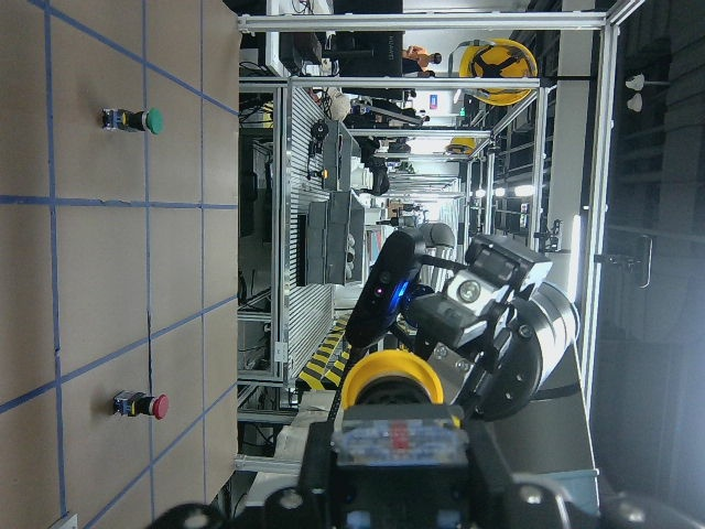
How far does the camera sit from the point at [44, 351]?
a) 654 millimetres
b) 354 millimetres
a
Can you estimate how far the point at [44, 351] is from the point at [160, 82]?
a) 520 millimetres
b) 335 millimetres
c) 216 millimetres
a
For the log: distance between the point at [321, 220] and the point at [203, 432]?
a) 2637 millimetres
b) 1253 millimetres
b
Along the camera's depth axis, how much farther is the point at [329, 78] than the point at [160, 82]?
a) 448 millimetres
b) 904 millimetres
b
